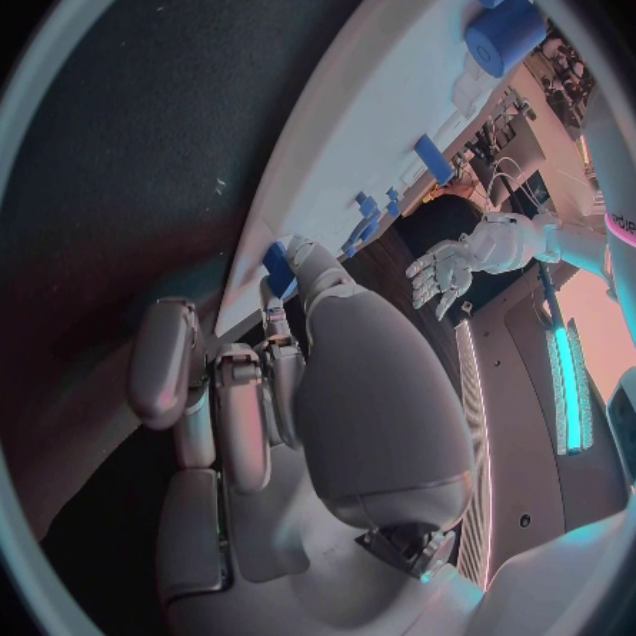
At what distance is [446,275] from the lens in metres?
0.36

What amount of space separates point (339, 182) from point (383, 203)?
0.24 meters

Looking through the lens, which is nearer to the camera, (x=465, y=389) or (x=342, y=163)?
(x=342, y=163)

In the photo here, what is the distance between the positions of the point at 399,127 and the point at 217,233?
11.1 cm

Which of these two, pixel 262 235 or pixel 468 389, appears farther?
pixel 468 389

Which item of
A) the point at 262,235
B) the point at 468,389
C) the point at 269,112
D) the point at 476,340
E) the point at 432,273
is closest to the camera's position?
the point at 269,112

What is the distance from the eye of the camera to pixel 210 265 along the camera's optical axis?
9.6 centimetres

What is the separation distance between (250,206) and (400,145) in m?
0.11

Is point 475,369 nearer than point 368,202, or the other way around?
point 368,202

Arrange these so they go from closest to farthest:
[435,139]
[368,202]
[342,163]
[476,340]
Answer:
[342,163] → [368,202] → [435,139] → [476,340]

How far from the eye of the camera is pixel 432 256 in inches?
14.95

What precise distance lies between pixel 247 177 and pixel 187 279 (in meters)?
0.05

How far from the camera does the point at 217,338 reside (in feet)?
0.59

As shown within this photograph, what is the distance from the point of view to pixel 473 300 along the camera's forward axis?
2053mm

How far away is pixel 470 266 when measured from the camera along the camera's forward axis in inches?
12.97

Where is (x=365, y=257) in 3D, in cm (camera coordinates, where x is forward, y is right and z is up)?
(143.1, 36.1, 37.1)

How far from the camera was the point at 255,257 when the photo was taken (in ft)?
0.38

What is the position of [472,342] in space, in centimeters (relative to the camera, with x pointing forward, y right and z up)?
(190.8, 189.2, -22.5)

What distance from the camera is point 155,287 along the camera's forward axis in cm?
7.0

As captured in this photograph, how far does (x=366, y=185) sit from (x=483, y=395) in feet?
6.66

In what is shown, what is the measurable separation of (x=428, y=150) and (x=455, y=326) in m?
2.74

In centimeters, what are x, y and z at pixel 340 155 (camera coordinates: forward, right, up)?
(7.3, 1.0, 5.7)

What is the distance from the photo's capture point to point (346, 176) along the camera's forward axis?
93 millimetres
